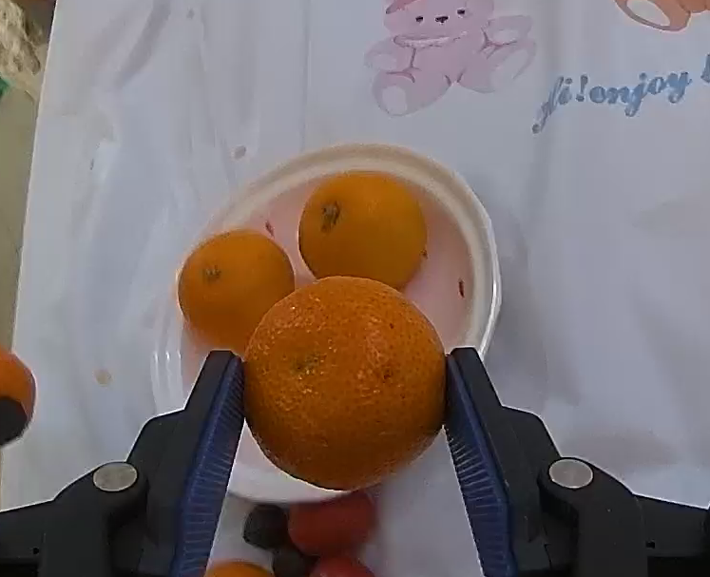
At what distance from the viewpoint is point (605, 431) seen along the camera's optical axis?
0.216 meters

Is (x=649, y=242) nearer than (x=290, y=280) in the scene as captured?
Yes

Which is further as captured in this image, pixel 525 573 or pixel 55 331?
pixel 55 331

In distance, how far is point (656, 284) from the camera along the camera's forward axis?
0.748 ft

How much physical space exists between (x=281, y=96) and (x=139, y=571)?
36.4 cm

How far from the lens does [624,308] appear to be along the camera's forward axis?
0.231m

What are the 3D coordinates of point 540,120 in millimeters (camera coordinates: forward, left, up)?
(287, -98, 86)

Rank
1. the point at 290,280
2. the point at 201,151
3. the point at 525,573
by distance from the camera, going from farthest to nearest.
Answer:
1. the point at 201,151
2. the point at 290,280
3. the point at 525,573

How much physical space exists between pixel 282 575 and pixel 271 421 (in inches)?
6.84

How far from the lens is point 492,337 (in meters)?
0.256

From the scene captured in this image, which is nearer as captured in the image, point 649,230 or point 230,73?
point 649,230

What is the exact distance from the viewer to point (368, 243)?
0.882ft

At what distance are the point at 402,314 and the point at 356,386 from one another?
19 mm

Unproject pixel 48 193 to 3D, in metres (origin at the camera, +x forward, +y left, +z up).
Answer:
(0.448, 0.262, 0.076)

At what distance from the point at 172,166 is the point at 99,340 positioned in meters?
0.138

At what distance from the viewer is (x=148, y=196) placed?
1.306 ft

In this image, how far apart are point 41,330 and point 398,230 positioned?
0.272 m

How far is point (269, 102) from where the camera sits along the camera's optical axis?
1.285ft

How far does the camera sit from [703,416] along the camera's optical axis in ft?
0.655

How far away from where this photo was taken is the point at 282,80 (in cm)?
39.3

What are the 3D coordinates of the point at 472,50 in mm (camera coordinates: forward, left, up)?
(330, -73, 143)

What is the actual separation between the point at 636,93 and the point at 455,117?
0.341ft

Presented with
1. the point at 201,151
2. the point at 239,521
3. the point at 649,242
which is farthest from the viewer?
the point at 201,151
